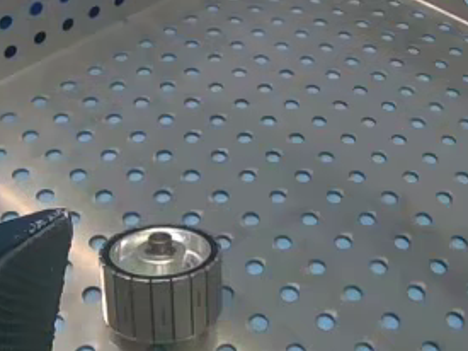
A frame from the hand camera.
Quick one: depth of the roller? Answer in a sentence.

I'd say 19.0cm.

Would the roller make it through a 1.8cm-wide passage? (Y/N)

N.

